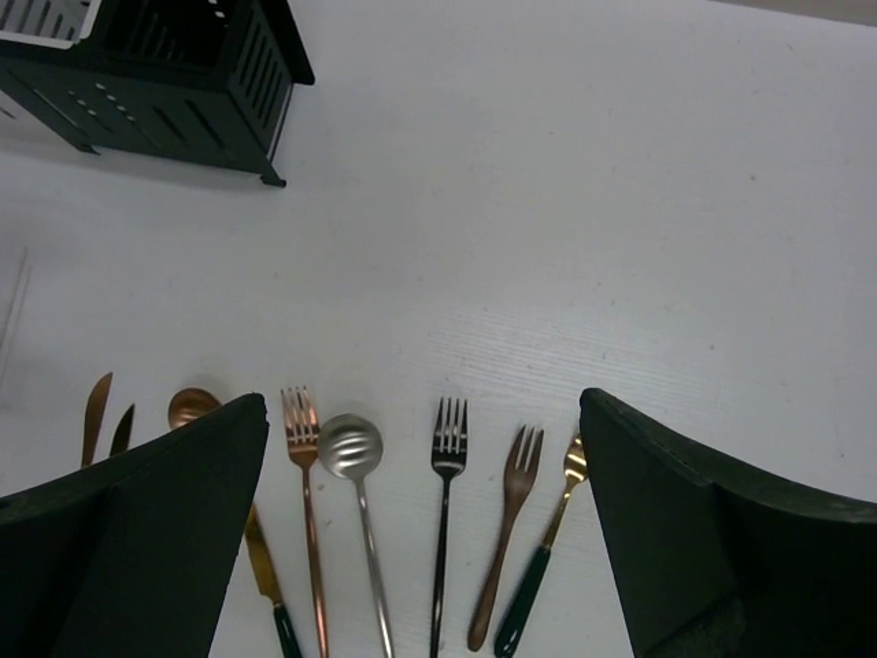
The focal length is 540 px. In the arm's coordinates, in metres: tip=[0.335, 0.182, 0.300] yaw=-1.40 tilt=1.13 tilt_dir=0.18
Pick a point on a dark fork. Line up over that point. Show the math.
Dark fork: pixel (452, 424)
Where the gripper would land: (441, 449)
Gap right in the image ≈ 0.008 m
Gap up in the image ≈ 0.019 m
Image right, in the arm's axes = (cos(yaw), sin(yaw)) = (cos(-1.40), sin(-1.40)) = (0.170, -0.985)
Image up, in the arm's axes = (-sin(yaw), cos(yaw)) = (0.985, 0.170)
Move = gap right * image right + gap up * image up = 0.008 * (0.170, -0.985) + 0.019 * (0.985, 0.170) = (0.020, -0.005) m
Goal = tip + move = (0.335, 0.182) + (0.020, -0.005) = (0.355, 0.177) m
Length of the move = sqrt(0.020^2 + (-0.005)^2) = 0.021 m
Lined up to begin with (within 0.02 m)? 0.021 >= 0.02, so no
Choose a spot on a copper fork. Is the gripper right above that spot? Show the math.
Copper fork: pixel (522, 465)
Where the gripper would land: (441, 449)
Gap right in the image ≈ 0.061 m
Gap up in the image ≈ -0.013 m
Image right, in the arm's axes = (cos(yaw), sin(yaw)) = (cos(-1.40), sin(-1.40)) = (0.170, -0.985)
Image up, in the arm's axes = (-sin(yaw), cos(yaw)) = (0.985, 0.170)
Move = gap right * image right + gap up * image up = 0.061 * (0.170, -0.985) + (-0.013) * (0.985, 0.170) = (-0.002, -0.062) m
Goal = tip + move = (0.335, 0.182) + (-0.002, -0.062) = (0.333, 0.120) m
Length of the move = sqrt((-0.002)^2 + (-0.062)^2) = 0.062 m
Lined up (within 0.02 m)? 0.062 >= 0.02, so no
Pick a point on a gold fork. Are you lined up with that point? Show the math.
Gold fork: pixel (299, 414)
Where the gripper would land: (441, 449)
Gap right in the image ≈ -0.109 m
Gap up in the image ≈ 0.027 m
Image right, in the arm's axes = (cos(yaw), sin(yaw)) = (cos(-1.40), sin(-1.40)) = (0.170, -0.985)
Image up, in the arm's axes = (-sin(yaw), cos(yaw)) = (0.985, 0.170)
Move = gap right * image right + gap up * image up = -0.109 * (0.170, -0.985) + 0.027 * (0.985, 0.170) = (0.008, 0.112) m
Goal = tip + move = (0.335, 0.182) + (0.008, 0.112) = (0.343, 0.294) m
Length of the move = sqrt(0.008^2 + 0.112^2) = 0.112 m
Lined up (within 0.02 m)? 0.112 >= 0.02, so no
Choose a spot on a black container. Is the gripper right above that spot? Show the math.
Black container: pixel (187, 81)
Where the gripper would land: (441, 449)
Gap right in the image ≈ -0.153 m
Gap up in the image ≈ 0.217 m
Image right, in the arm's axes = (cos(yaw), sin(yaw)) = (cos(-1.40), sin(-1.40)) = (0.170, -0.985)
Image up, in the arm's axes = (-sin(yaw), cos(yaw)) = (0.985, 0.170)
Move = gap right * image right + gap up * image up = -0.153 * (0.170, -0.985) + 0.217 * (0.985, 0.170) = (0.188, 0.188) m
Goal = tip + move = (0.335, 0.182) + (0.188, 0.188) = (0.523, 0.370) m
Length of the move = sqrt(0.188^2 + 0.188^2) = 0.266 m
Lined up (within 0.02 m)? 0.266 >= 0.02, so no
